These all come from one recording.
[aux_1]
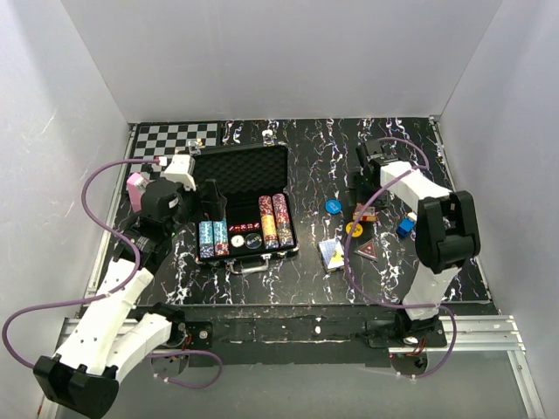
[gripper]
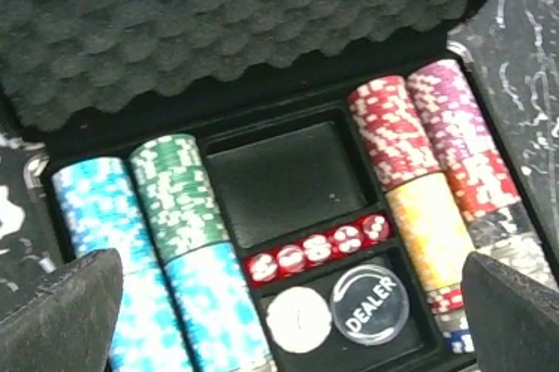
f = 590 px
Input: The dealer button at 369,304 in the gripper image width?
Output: approx. 5.1 cm
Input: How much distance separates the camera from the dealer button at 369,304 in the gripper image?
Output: approx. 37.1 cm
